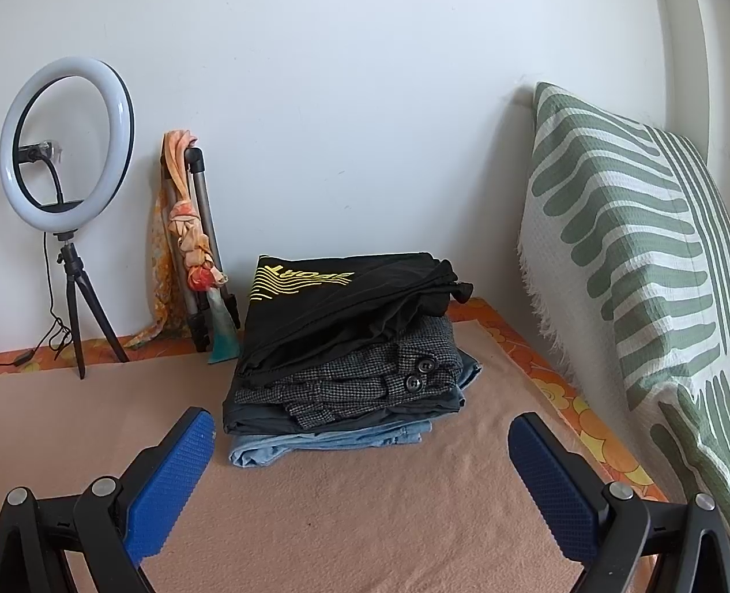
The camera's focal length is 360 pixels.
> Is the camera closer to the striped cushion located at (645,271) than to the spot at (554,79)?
Yes
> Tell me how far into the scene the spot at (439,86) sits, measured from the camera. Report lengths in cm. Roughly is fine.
47 centimeters
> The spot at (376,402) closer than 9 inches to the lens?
No
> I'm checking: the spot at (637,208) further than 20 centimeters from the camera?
Yes
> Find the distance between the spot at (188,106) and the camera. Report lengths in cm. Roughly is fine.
41 centimeters
